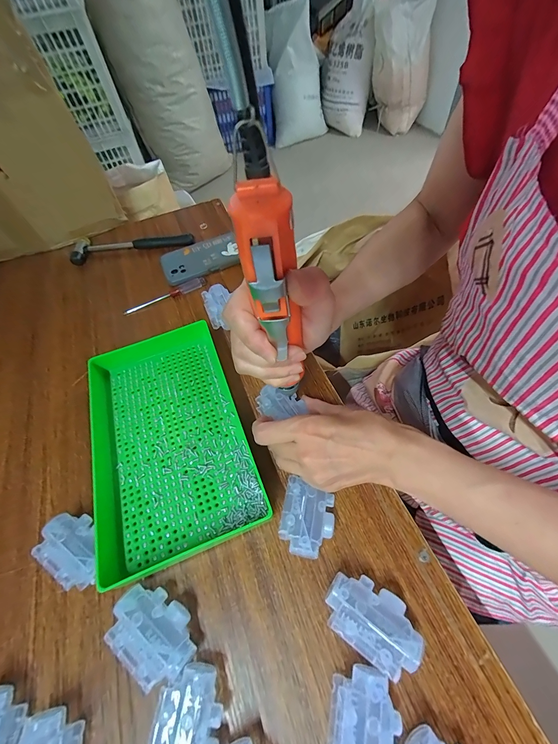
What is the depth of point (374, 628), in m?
0.212
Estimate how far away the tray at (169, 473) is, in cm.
31.8
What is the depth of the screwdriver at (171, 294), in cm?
45.9
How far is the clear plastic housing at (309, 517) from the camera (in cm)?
26.6
